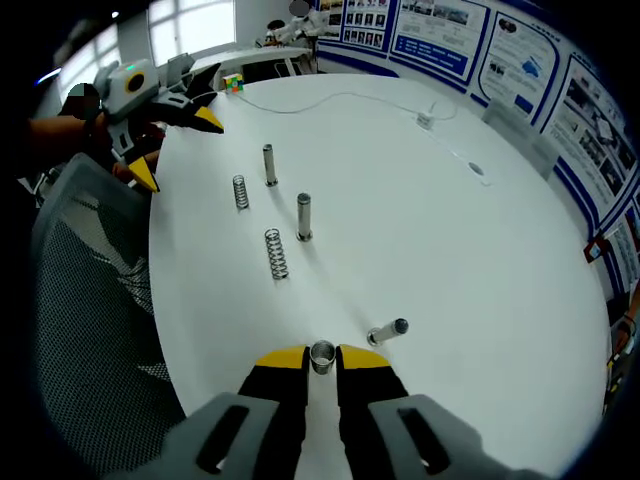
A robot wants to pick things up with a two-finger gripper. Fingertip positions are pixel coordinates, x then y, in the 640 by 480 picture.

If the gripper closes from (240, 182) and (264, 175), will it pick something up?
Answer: No

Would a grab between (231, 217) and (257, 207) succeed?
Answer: No

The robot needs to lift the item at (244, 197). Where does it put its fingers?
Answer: [[228, 192], [251, 184]]

